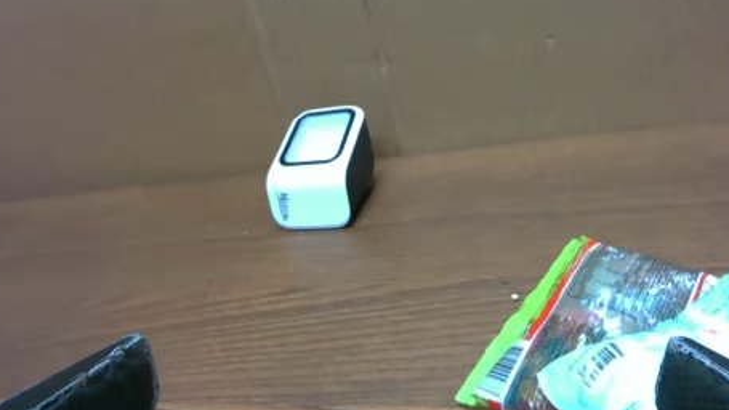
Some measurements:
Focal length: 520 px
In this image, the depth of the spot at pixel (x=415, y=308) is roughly 40.0 centimeters.
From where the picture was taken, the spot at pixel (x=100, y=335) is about 47.2 centimeters away.
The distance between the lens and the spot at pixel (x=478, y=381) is 30.7 centimeters.
